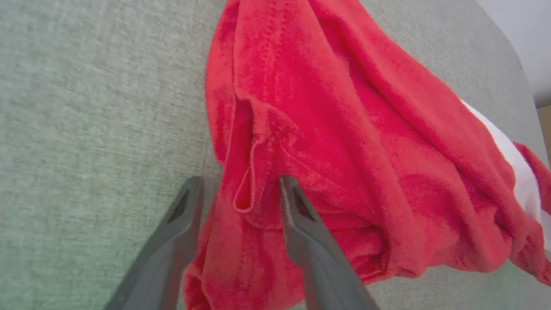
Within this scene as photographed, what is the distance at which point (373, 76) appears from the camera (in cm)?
14.8

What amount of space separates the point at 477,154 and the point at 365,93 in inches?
3.23

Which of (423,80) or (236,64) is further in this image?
(423,80)

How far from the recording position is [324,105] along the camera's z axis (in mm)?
124

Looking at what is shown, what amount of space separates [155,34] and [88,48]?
0.026 metres

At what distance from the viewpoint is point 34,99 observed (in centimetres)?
8.2

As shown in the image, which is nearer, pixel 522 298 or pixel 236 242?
pixel 236 242

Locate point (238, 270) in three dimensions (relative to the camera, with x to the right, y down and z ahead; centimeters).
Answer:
(-1.4, 4.4, 10.4)

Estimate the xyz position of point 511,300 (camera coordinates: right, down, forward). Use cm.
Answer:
(20.7, 12.8, 25.1)

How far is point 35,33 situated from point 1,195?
5.6 centimetres

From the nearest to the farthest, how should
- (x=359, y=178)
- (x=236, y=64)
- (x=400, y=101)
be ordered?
1. (x=236, y=64)
2. (x=359, y=178)
3. (x=400, y=101)

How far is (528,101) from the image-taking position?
0.407 m

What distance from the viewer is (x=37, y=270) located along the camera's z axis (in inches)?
3.10

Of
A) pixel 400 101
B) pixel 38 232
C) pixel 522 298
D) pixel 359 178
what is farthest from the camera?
pixel 522 298

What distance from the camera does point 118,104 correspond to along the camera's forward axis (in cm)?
9.6

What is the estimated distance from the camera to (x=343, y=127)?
126 mm

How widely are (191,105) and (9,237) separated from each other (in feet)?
0.245

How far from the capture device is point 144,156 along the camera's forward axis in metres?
0.099

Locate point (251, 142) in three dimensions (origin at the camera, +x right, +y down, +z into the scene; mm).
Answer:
(-10, -5, 108)

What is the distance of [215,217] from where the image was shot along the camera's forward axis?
0.330ft

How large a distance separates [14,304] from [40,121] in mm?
58

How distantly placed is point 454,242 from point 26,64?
0.227 meters

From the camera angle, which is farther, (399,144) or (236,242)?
(399,144)
